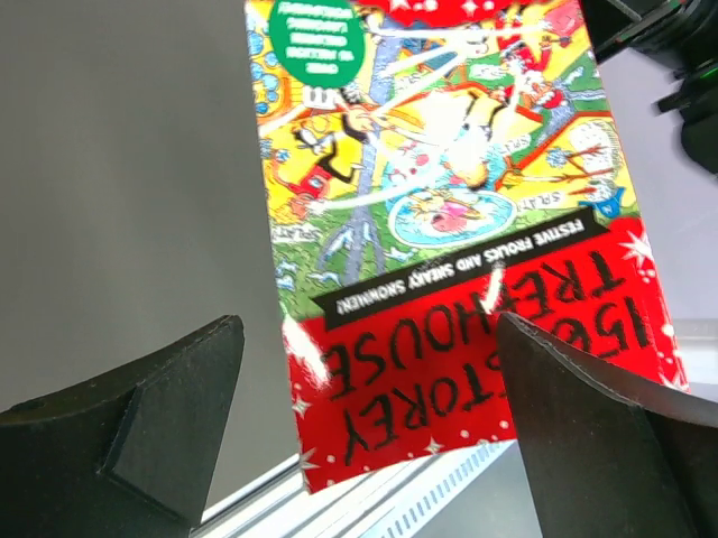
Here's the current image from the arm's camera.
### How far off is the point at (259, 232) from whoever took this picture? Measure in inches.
about 18.0 inches

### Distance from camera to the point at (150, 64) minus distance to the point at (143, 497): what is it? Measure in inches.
about 13.6 inches

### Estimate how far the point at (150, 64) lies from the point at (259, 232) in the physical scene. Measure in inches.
about 7.8 inches

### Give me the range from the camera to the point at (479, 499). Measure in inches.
about 21.1 inches

